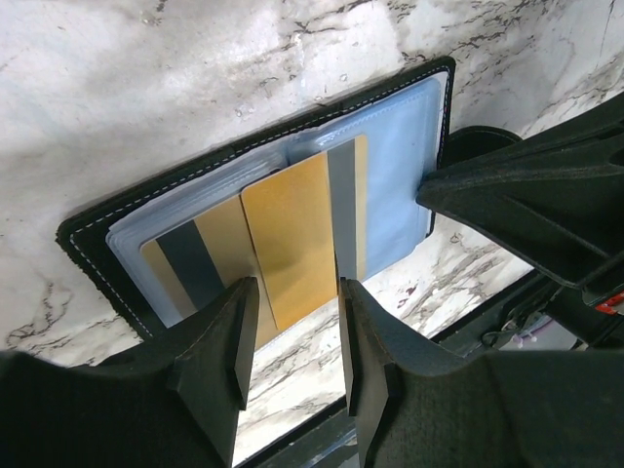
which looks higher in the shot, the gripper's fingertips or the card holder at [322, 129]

In the shot, the card holder at [322, 129] appears higher than the gripper's fingertips.

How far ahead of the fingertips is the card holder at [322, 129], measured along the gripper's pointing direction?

It's 3.6 centimeters.

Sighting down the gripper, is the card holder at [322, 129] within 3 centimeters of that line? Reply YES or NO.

NO

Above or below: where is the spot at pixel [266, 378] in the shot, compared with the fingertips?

In the shot, the spot at pixel [266, 378] is below the fingertips.

